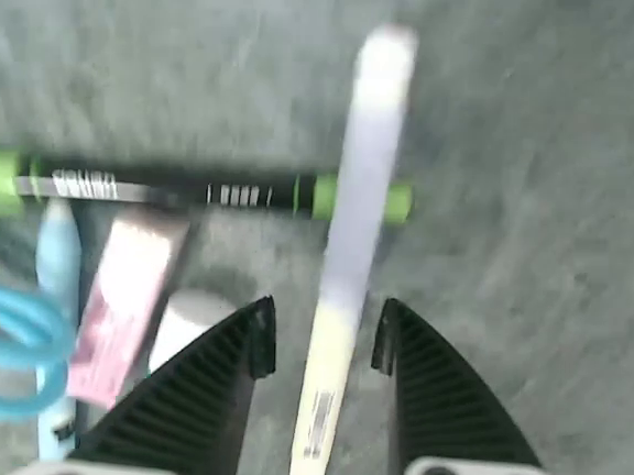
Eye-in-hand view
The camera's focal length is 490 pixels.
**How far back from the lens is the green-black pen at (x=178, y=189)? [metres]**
0.143 metres

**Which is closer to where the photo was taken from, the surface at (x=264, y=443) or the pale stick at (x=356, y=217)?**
the pale stick at (x=356, y=217)

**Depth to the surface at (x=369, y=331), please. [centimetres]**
16.1 centimetres

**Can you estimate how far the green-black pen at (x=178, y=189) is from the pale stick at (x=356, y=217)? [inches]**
2.0 inches

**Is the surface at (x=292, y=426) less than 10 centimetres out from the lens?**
no

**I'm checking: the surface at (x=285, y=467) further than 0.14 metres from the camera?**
yes

